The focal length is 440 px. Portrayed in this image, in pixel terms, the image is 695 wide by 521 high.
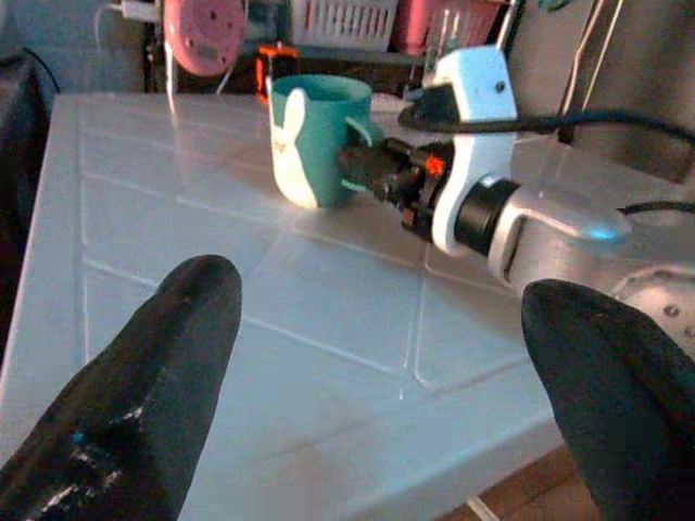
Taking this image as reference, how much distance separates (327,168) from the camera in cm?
35.2

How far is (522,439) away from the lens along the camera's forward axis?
0.196m

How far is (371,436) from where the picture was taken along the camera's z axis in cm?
18.5

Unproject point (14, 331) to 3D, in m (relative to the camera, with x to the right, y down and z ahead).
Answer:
(-0.168, 0.035, 0.219)

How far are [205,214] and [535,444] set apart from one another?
28.2 centimetres

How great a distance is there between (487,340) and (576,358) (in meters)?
0.174

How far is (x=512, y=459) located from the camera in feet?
0.645

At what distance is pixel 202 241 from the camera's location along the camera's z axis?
315mm

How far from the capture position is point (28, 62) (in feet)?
2.588

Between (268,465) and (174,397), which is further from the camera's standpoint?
(268,465)

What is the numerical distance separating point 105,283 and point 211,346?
0.213 meters

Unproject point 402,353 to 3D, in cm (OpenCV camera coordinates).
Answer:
(2.7, 4.8, 23.2)

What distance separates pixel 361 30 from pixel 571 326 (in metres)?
0.897

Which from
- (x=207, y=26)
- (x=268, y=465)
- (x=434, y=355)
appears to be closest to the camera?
(x=268, y=465)

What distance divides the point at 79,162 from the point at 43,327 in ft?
0.900

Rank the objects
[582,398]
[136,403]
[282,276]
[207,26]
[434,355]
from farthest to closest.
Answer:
1. [207,26]
2. [282,276]
3. [434,355]
4. [582,398]
5. [136,403]

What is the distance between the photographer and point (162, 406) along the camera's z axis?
62mm

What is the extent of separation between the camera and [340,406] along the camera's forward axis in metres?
0.196

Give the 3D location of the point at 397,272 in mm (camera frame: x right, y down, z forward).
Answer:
(32, 8, 303)

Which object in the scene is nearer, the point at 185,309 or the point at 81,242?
the point at 185,309

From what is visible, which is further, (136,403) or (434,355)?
(434,355)

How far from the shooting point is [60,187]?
14.84 inches

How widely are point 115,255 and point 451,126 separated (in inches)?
8.87
